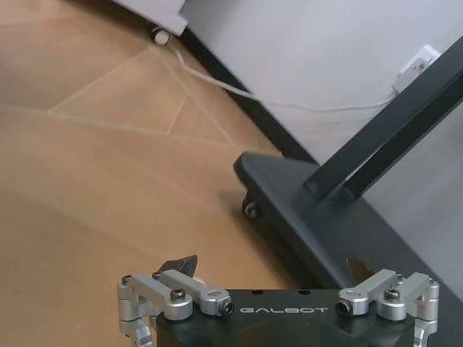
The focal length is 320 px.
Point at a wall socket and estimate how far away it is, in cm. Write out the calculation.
Pixel: (427, 55)
Edge pixels: (394, 88), (434, 48)
Span in the image = sqrt((434 - 394)^2 + (88 - 48)^2) = 57 px
Real span: about 12.5 cm
Distance = focal length * real span / span in the image = 320 * 12.5 / 57 = 70.2 cm
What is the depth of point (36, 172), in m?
0.312
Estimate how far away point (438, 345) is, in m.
0.422
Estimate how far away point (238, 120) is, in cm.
89.1
